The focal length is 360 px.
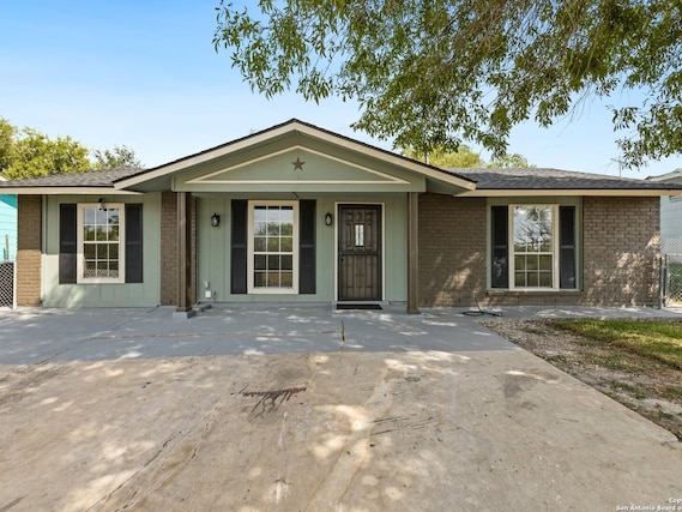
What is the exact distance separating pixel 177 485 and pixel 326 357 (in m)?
2.59

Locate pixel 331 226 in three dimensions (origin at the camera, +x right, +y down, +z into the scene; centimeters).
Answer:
(-23, -70, 837)

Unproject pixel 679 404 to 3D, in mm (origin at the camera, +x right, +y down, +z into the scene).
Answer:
(3091, 1359, 3349)

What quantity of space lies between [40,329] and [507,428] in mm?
7357

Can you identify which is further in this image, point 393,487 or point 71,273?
point 71,273

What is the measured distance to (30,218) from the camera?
319 inches

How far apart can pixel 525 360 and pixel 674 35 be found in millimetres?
5399

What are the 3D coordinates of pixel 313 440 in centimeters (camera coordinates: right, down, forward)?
(-21, 138, 270)

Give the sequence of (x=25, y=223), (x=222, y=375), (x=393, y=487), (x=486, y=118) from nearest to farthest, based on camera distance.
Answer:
(x=393, y=487) < (x=222, y=375) < (x=486, y=118) < (x=25, y=223)

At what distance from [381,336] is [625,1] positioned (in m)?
5.79

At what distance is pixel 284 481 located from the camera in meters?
2.24

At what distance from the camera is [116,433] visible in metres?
2.79

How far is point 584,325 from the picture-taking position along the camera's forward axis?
648cm

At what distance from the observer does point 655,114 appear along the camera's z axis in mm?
5913

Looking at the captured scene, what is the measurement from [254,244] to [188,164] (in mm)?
2341

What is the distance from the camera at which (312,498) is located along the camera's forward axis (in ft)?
6.86

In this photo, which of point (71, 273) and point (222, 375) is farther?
point (71, 273)

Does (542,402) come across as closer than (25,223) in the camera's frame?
Yes

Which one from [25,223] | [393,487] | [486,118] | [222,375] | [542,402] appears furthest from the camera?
[25,223]

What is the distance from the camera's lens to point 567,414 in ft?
10.3

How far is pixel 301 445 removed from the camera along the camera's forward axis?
8.65 feet

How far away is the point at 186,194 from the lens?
7.13 metres

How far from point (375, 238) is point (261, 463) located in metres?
6.44
